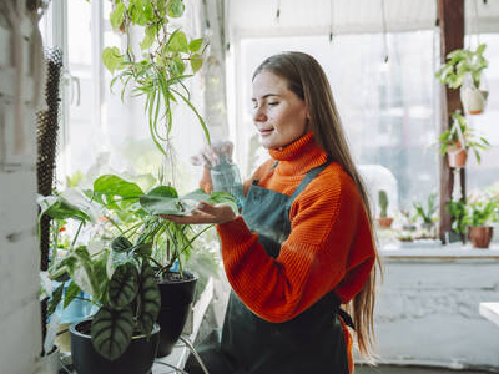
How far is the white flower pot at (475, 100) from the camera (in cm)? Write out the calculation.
Opposite edges: (473, 86), (473, 115)
Real size ≈ 18.0 cm
Size in pixels = 115 - 86 = 29 px
Focal length ≈ 450 px
Distance = focal length * real size / size in pixels = 450 * 18.0 / 29 = 279.3 cm
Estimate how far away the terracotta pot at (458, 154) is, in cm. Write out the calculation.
Opposite edges: (457, 142), (457, 169)
Real size ≈ 17.0 cm
Size in pixels = 169 - 142 = 27 px
Distance = focal length * real size / size in pixels = 450 * 17.0 / 27 = 283.3 cm
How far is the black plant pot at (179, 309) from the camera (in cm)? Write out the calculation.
Opposite edges: (169, 270), (164, 357)
Real size ≈ 20.3 cm
Size in pixels = sqrt((169 - 164)^2 + (357 - 270)^2) = 87 px
Distance = focal length * real size / size in pixels = 450 * 20.3 / 87 = 105.0 cm
